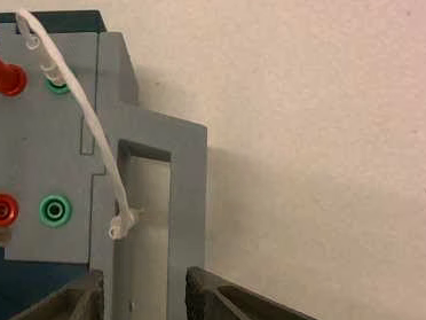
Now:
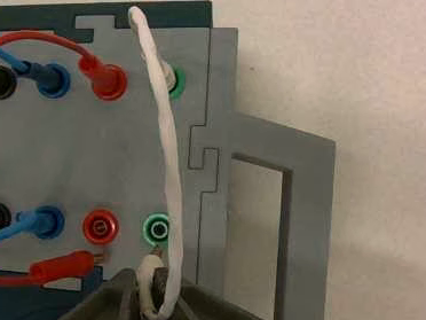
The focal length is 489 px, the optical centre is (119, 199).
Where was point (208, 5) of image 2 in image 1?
[97, 14]
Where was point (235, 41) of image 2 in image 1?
[123, 46]
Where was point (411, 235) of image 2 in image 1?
[302, 229]
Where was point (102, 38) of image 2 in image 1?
[5, 42]
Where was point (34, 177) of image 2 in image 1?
out of view
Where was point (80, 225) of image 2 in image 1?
out of view
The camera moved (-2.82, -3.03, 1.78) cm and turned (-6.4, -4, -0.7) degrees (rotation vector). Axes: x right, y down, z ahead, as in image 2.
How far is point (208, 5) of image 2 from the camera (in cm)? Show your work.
Match in image 1: (97, 14)
Lens distortion: small
Corrected for the turn = (97, 14) rotated by (6.4, 4, 0.7) degrees = (134, -51)
Disparity in x = 134 - 208 = -74 px
Pixels from centre = 134 - 119 = 15 px
Depth = (focal length * move right - pixels from centre * move ahead) / disparity = (489 * (-2.82) - 15 * 1.78) / (-74) = (-1378.98 - 26.7) / (-74) = -1405.68 / (-74) = 19.0 cm
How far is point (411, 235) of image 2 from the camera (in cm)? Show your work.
Match in image 1: (302, 229)
Lens distortion: small
Corrected for the turn = (302, 229) rotated by (6.4, 4, 0.7) degrees = (342, 177)
Disparity in x = 342 - 411 = -69 px
Pixels from centre = 342 - 119 = 223 px
Depth = (focal length * move right - pixels from centre * move ahead) / disparity = (489 * (-2.82) - 223 * 1.78) / (-69) = (-1378.98 - 396.94) / (-69) = -1775.92 / (-69) = 25.7 cm
